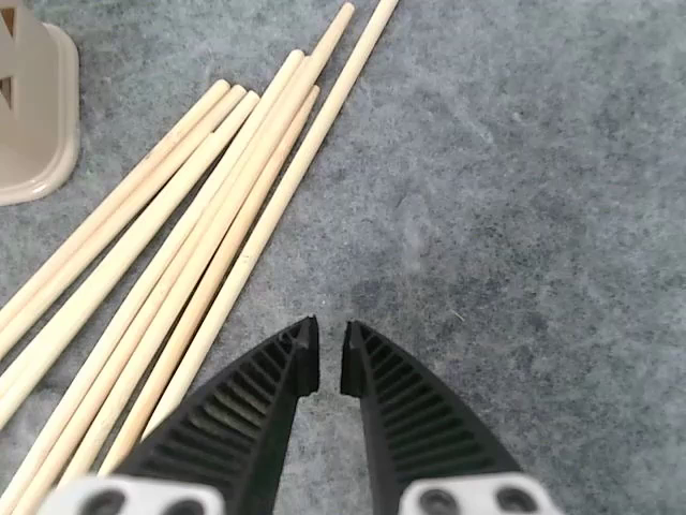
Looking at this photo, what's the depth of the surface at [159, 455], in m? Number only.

0.084

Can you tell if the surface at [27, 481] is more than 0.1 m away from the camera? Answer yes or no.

Yes

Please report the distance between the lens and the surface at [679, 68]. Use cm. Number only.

15.1

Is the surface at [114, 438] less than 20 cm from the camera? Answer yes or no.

Yes

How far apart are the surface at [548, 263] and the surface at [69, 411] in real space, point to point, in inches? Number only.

5.9

